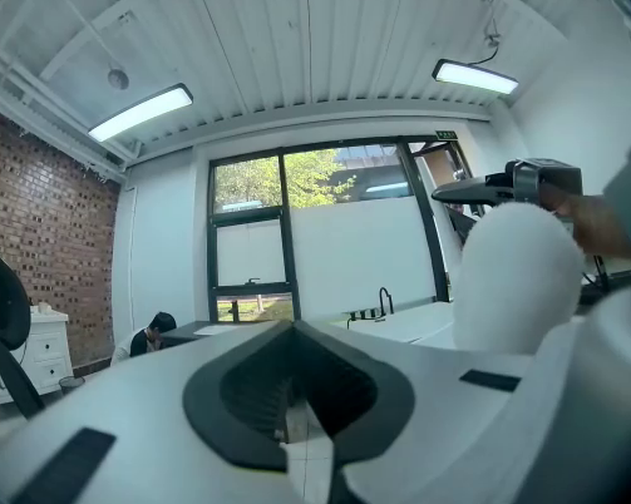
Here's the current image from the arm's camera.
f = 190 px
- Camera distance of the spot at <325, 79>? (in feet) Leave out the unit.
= 5.6
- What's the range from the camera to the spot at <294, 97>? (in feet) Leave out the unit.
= 6.2
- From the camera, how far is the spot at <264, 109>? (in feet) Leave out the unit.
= 6.6
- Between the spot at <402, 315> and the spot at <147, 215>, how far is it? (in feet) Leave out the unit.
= 11.8
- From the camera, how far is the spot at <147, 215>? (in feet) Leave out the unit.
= 6.6
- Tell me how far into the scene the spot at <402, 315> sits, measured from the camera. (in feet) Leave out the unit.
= 7.0
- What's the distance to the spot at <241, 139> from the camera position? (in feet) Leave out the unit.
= 7.0
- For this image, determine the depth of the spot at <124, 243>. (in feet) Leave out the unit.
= 6.4
